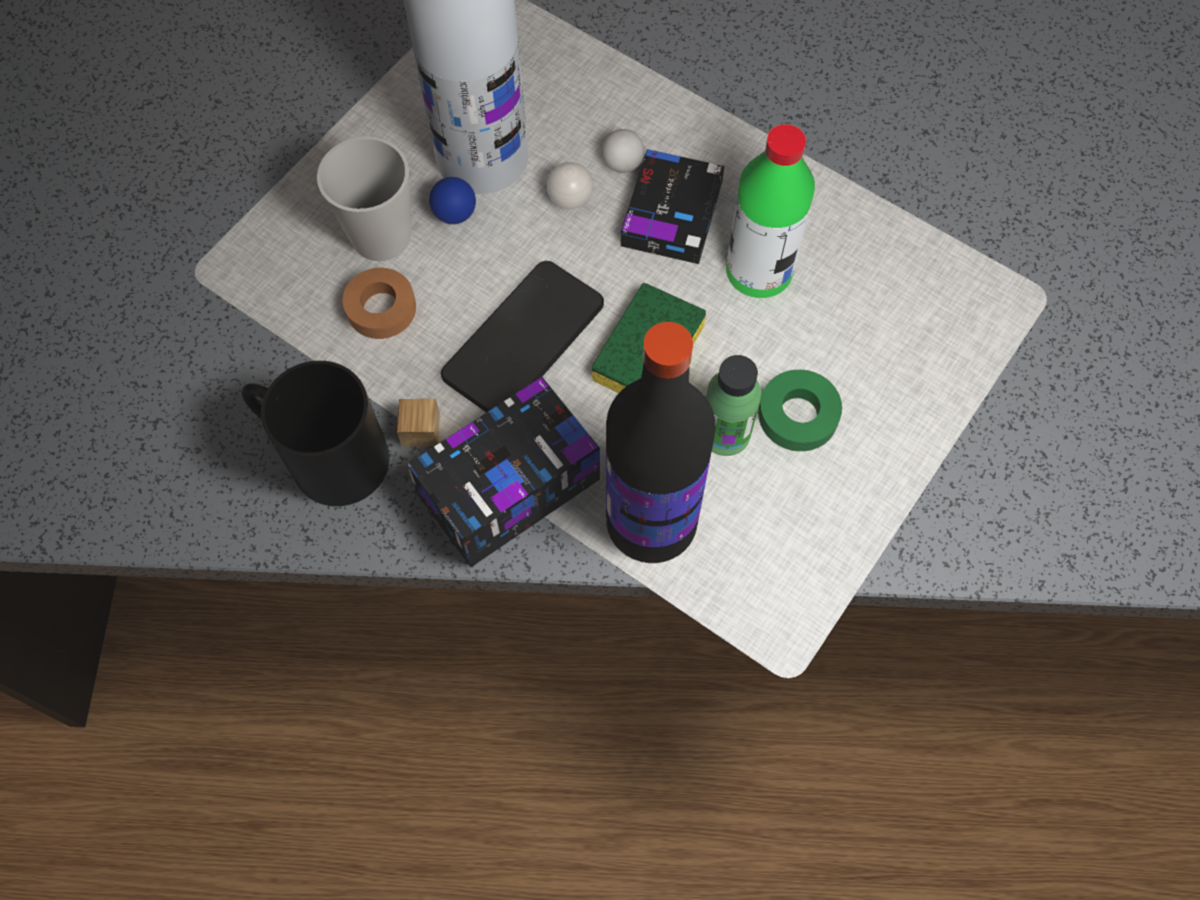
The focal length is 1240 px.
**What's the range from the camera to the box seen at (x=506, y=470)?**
~972 mm

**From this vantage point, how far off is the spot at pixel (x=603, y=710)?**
~1628 mm

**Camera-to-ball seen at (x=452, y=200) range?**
~1110 mm

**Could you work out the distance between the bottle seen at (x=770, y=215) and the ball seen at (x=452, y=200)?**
~295 mm

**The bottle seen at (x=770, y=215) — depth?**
~997 mm

